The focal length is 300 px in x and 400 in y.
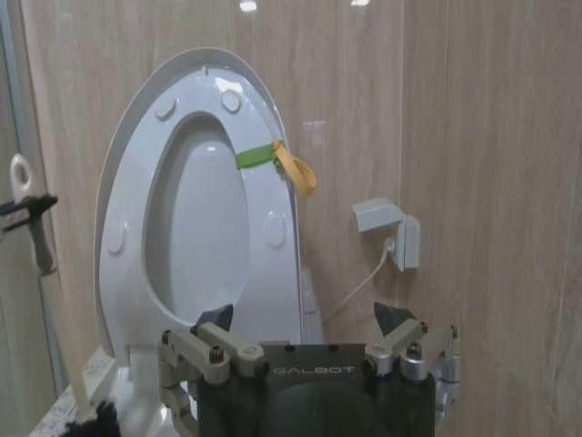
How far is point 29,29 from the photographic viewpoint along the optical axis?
2.685ft

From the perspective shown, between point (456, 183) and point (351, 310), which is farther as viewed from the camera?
point (351, 310)

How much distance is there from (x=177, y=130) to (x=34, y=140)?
0.605m

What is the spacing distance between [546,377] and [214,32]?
876 mm

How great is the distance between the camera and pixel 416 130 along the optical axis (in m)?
0.726

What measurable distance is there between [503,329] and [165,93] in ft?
2.123

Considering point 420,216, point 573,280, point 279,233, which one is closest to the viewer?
point 573,280

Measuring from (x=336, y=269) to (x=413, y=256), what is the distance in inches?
9.43

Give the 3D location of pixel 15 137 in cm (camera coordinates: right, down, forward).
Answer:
(-78.0, -18.1, 80.9)

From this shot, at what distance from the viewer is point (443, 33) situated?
58.2cm

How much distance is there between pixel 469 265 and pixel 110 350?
0.682m

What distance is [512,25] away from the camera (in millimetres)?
394

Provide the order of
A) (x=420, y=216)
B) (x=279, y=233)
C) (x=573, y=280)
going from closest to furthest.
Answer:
(x=573, y=280), (x=279, y=233), (x=420, y=216)

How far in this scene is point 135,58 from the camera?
818 mm

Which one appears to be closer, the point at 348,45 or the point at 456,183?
the point at 456,183

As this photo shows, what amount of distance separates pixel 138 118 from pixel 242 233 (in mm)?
263

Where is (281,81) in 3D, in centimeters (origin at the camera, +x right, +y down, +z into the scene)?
(-3.4, -30.2, 82.3)

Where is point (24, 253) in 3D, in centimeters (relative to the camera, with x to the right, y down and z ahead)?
(-78.8, 6.4, 84.4)

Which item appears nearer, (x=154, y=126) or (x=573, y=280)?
(x=573, y=280)

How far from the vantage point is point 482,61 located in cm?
45.8

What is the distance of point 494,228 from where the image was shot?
0.433m

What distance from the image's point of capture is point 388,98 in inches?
32.30

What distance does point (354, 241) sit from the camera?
2.869ft
